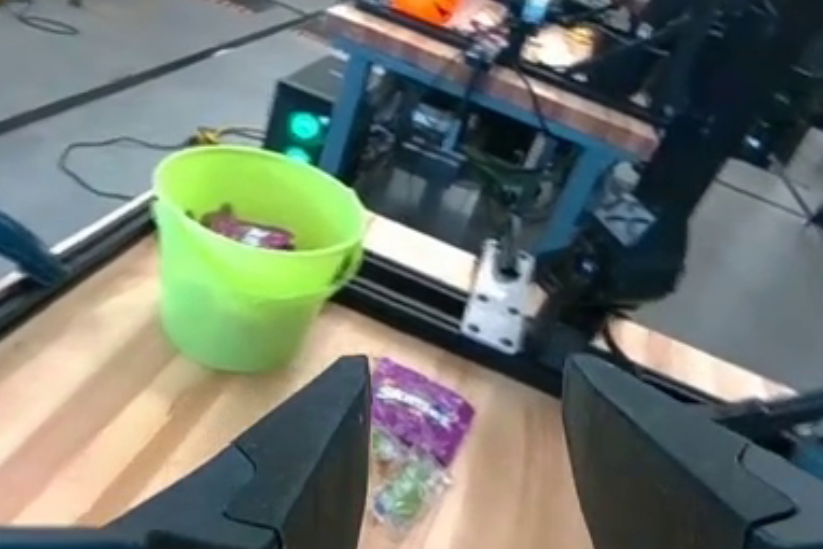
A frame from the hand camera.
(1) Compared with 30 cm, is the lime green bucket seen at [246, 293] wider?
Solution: Nope
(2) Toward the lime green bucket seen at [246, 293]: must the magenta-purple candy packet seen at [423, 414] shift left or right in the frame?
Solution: Left
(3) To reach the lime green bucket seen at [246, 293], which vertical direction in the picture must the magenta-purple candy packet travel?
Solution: Up
